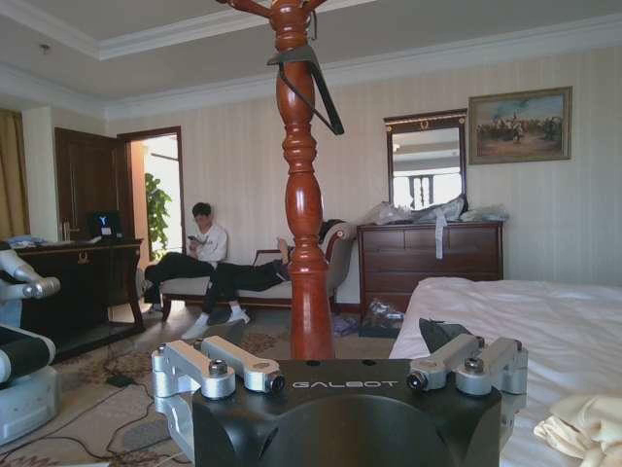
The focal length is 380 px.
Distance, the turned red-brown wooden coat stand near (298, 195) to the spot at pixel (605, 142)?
Estimated: 3.45 m.

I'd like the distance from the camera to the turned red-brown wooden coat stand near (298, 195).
0.79 m or so.

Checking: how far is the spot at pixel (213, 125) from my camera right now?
Close to 4.27 m.

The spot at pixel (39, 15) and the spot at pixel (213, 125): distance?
Approximately 1.72 m.

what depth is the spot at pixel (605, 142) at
The spot at pixel (605, 142) sits about 3.12 m away.

